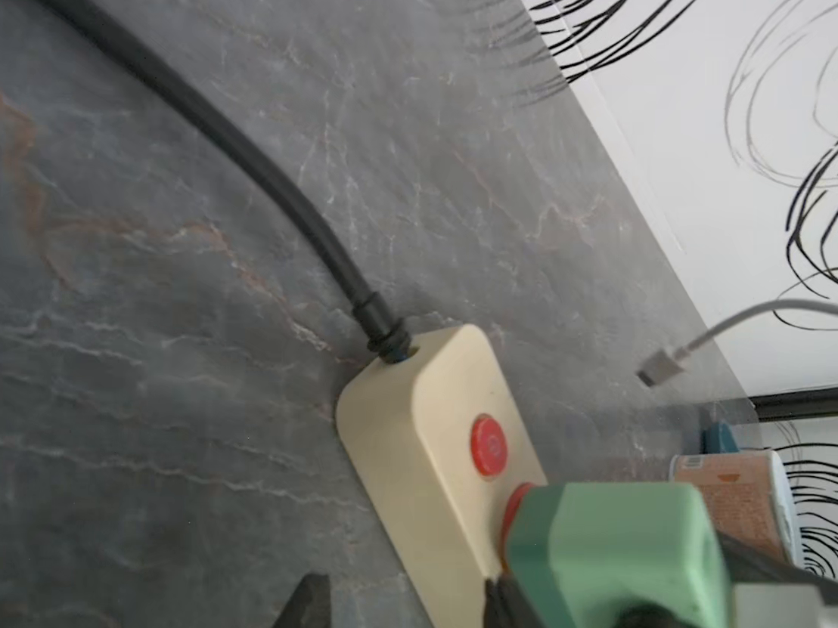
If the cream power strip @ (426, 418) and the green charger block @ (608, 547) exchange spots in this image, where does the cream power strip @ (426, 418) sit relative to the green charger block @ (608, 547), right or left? right
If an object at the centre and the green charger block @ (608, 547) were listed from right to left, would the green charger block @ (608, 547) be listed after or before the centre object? before
